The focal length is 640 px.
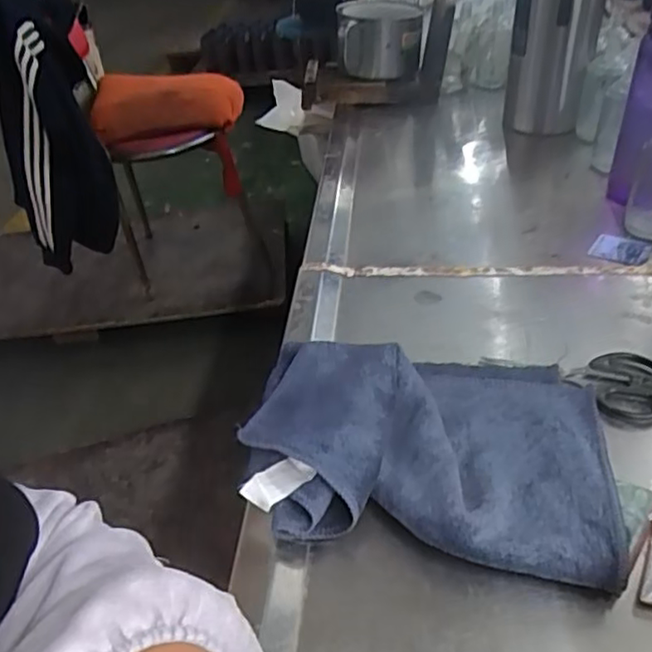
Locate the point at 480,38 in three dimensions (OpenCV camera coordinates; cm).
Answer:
(25.3, -47.0, 104.4)

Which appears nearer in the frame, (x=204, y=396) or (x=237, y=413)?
(x=237, y=413)

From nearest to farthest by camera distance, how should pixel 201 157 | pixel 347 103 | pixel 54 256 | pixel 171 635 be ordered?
pixel 171 635 → pixel 347 103 → pixel 54 256 → pixel 201 157

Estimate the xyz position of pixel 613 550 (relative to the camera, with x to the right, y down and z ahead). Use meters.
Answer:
(0.158, 0.123, 0.352)

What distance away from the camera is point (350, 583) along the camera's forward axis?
0.372 meters

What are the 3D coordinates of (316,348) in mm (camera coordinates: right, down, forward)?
(-7, 18, 498)

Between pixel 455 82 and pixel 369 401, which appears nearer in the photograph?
pixel 369 401

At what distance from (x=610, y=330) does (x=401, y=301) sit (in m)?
0.185

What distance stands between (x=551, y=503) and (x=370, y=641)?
137 millimetres

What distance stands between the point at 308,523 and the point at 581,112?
72.5 centimetres

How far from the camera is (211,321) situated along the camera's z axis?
1.634 m

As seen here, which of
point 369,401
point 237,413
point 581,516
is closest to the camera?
point 581,516

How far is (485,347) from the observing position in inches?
21.23

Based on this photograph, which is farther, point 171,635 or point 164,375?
point 164,375

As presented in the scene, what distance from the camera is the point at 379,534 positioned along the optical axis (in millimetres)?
397

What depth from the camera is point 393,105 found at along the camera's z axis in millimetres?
1034

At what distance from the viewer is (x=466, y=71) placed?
105.9 cm

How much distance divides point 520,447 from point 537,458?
1.5 centimetres

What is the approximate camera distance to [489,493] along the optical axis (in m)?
0.393

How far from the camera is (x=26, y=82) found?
1.321m

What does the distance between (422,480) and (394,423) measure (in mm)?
48

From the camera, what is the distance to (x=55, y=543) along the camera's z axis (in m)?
0.289

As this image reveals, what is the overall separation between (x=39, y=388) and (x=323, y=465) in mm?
1538
